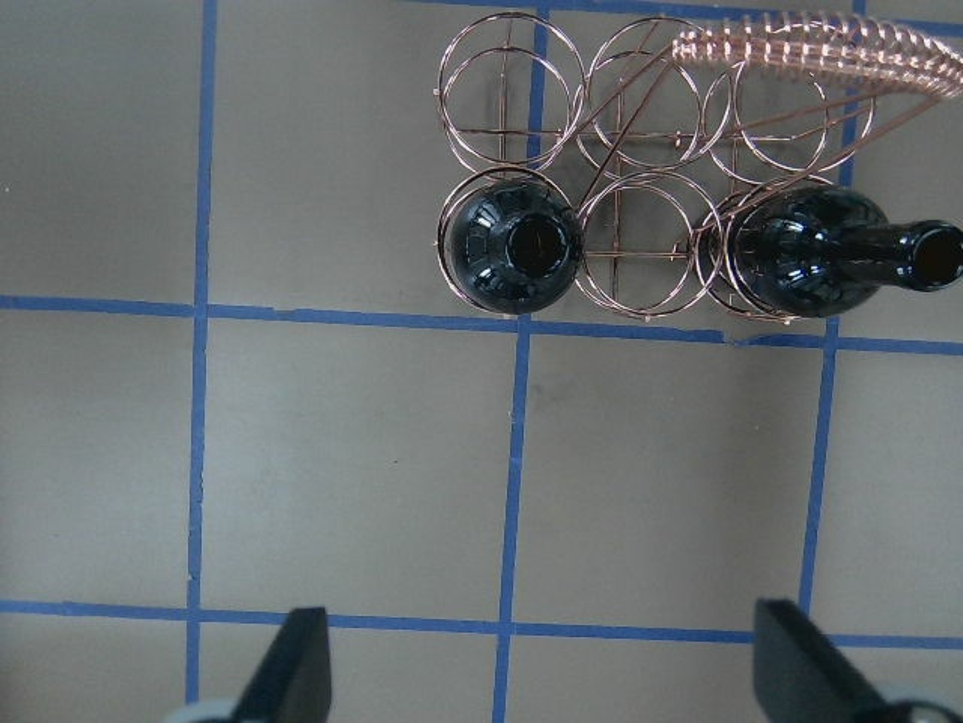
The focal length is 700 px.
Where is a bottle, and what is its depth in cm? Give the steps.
Location: (817, 249)
Endpoints: (833, 185), (857, 304)
Apparent size = √((857 − 833)² + (304 − 185)²) = 121 px
Physical size ≈ 6.4 cm
Distance from the camera = focal length × physical size / apparent size = 700 × 6.4 / 121 = 37.0 cm
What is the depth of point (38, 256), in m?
0.514
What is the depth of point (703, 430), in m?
0.535
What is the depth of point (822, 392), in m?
0.534
